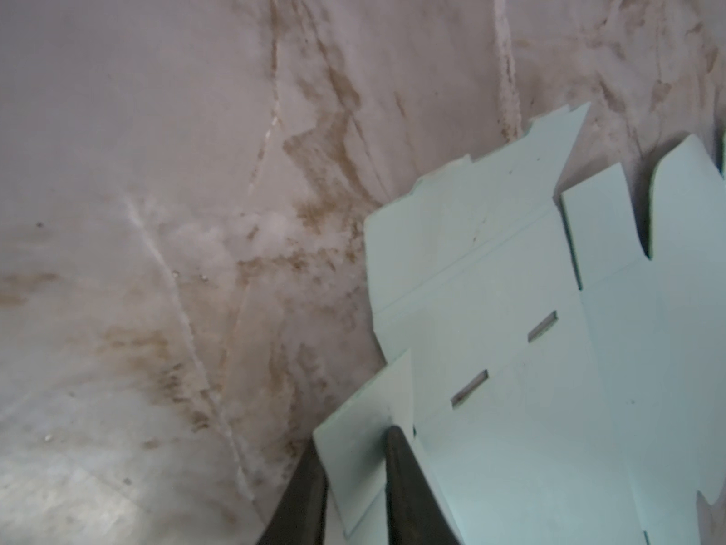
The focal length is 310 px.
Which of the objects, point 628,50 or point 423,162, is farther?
point 628,50

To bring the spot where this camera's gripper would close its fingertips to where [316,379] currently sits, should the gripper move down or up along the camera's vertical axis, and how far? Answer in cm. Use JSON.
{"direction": "up", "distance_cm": 1.7}

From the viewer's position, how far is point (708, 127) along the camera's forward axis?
7.33 inches

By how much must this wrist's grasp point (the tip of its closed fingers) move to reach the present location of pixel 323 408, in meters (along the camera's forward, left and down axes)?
(0.006, 0.010, -0.008)

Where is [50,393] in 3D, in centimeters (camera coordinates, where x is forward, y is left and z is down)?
(7.4, 7.6, 2.8)

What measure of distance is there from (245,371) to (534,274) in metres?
0.120

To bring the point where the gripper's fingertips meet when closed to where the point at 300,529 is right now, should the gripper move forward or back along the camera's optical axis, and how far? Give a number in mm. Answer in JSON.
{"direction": "back", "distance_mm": 35}

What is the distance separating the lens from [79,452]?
76mm

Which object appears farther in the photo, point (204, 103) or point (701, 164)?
point (701, 164)

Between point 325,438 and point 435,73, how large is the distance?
118mm

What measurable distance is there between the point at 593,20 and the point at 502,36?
0.192 feet

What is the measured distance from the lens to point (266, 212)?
91mm

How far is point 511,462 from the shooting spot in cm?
13.4

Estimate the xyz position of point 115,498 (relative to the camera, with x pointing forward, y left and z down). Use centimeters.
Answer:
(8.0, 6.5, 5.5)

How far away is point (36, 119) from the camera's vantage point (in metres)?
0.070

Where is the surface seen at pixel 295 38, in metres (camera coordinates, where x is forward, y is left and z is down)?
(0.092, 0.021, -0.066)

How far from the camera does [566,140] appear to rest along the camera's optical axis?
0.448 ft

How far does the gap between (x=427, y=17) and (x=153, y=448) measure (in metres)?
0.155

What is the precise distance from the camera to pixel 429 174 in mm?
111

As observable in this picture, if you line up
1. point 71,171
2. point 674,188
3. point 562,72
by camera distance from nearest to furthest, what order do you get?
point 71,171 < point 562,72 < point 674,188

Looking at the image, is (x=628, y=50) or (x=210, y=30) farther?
(x=628, y=50)

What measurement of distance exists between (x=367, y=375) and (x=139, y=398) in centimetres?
6.6

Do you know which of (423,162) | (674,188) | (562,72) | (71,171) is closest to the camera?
(71,171)

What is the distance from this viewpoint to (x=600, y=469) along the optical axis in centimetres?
15.9

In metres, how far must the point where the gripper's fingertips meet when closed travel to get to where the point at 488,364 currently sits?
0.064

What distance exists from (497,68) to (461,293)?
0.085 meters

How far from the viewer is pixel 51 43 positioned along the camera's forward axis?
0.231 feet
